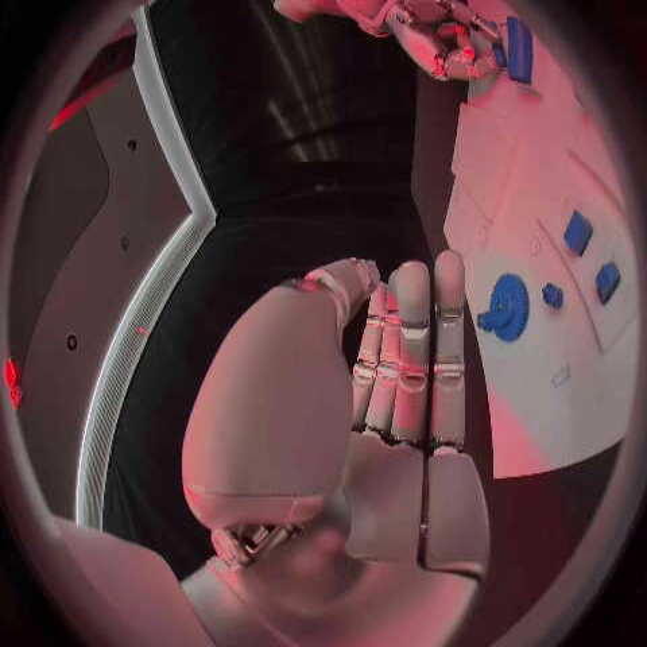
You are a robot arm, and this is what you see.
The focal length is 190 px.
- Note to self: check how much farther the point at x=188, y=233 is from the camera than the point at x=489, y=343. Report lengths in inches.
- 38.5 inches
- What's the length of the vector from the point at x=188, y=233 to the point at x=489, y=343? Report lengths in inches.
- 68.8 inches
